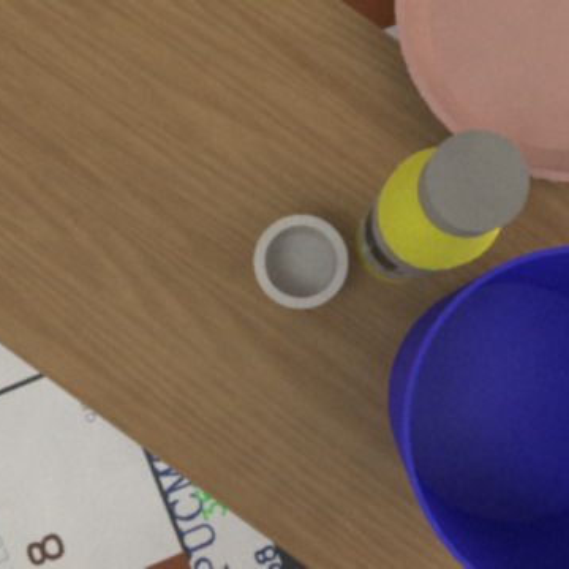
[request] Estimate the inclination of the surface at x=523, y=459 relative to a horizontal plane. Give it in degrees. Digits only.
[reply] 0
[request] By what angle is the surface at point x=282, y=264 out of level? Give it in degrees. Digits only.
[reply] 0
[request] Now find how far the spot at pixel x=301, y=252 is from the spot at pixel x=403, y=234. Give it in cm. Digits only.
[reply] 10.6
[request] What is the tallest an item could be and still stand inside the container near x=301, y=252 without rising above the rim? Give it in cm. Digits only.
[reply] 2.1
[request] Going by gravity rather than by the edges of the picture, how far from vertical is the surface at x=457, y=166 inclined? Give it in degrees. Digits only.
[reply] 90
